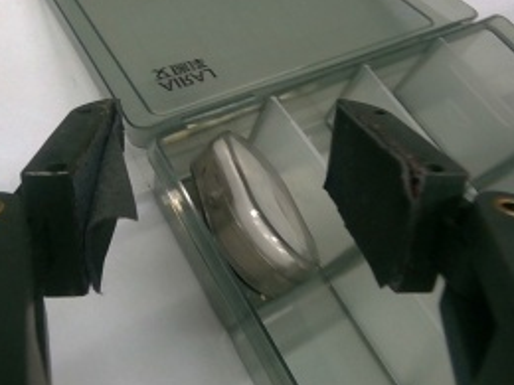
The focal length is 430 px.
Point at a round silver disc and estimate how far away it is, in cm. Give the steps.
Pixel: (256, 214)
Edges: (212, 144), (292, 285)
Size in pixels = √((292 − 212)² + (285 − 144)²) = 162 px
Physical size ≈ 5.4 cm
Depth = focal length × physical size / size in pixels = 430 × 5.4 / 162 = 14.3 cm
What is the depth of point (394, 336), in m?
0.147
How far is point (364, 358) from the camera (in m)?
0.159
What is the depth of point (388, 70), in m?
0.198
